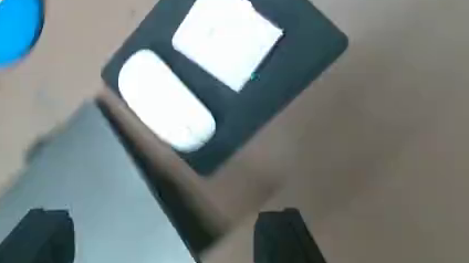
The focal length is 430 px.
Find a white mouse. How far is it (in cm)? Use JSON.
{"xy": [153, 92], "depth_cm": 43.2}
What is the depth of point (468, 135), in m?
0.389
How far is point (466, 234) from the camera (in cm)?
40.9
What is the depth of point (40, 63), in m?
0.488
